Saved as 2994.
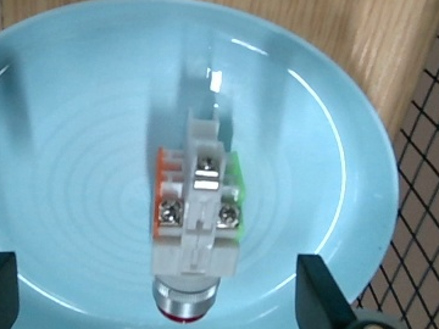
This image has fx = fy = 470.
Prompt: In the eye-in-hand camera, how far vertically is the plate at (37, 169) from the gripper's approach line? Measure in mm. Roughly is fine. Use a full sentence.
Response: Relative to where the jaws point in the wrist view, the plate at (37, 169) is 32 millimeters up.

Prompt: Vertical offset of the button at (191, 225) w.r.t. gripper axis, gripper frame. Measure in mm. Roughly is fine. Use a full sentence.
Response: The gripper-frame vertical offset from the gripper line to the button at (191, 225) comes out to 23 millimeters up.

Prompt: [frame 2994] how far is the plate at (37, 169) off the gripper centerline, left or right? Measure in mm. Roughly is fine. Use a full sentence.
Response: The arm's lateral step to align the jaws with the plate at (37, 169) is 50 millimeters to the left.

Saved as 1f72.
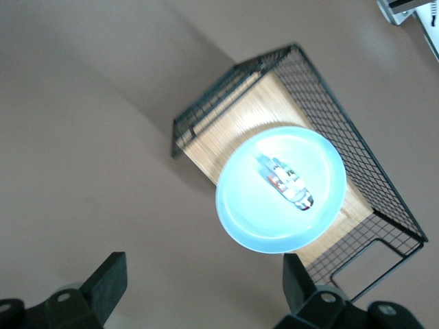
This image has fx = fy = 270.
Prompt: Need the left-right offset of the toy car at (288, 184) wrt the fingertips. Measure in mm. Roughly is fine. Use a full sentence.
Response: The left/right gap between the gripper fingers and the toy car at (288, 184) measures 95 millimeters to the right.

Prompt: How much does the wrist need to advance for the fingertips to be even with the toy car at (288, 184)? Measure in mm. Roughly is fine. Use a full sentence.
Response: The toy car at (288, 184) lies ahead of the gripper tips, along the gripper axis, by 177 millimeters.

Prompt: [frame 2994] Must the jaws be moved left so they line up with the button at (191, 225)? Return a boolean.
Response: false

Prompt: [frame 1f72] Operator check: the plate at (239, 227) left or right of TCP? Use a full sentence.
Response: Relative to the end effector, the plate at (239, 227) falls on the right.

